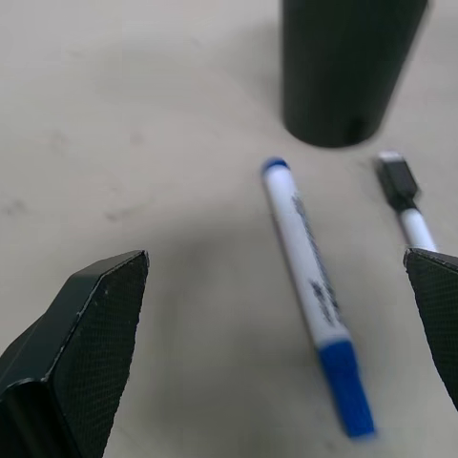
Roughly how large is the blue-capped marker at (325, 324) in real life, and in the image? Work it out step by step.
Physical span ≈ 12.1 cm
Endpoints: (268, 160), (364, 435)
Apparent span = √((364 − 268)² + (435 − 160)²) = 291 px
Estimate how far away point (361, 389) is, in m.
0.125
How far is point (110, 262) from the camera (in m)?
0.087
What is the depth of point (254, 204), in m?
0.183
